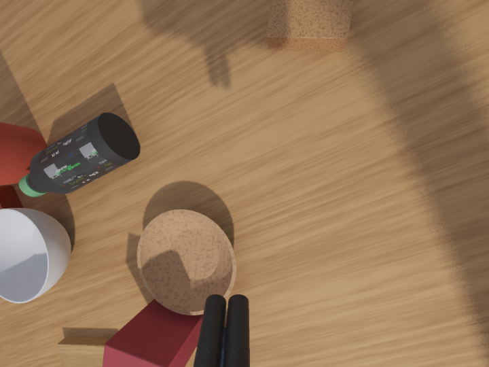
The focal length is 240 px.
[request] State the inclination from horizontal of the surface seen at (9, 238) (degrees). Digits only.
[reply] 59
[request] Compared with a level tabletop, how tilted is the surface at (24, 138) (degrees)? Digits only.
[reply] 86
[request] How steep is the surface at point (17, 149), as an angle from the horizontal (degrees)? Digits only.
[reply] 87
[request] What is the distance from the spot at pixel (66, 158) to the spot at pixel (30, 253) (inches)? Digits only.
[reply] 7.8
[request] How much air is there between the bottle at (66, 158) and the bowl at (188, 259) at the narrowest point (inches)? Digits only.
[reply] 2.8
